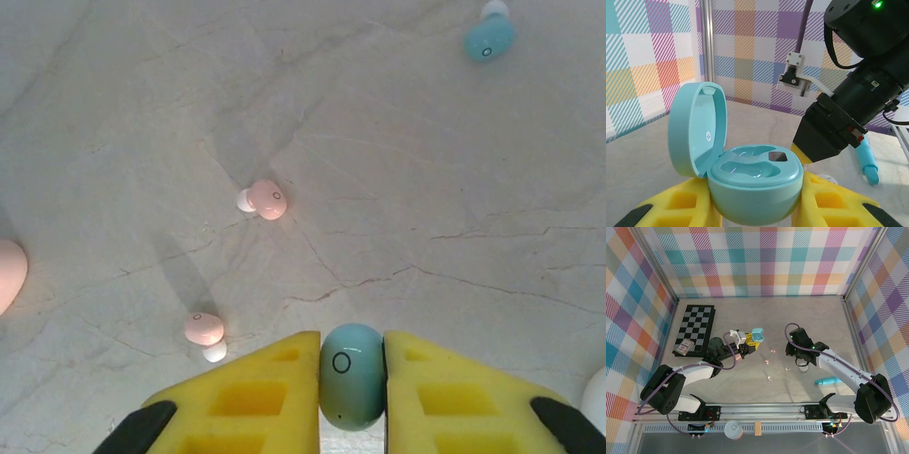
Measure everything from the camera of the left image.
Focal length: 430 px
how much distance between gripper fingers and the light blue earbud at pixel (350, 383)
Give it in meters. Approx. 0.010m.
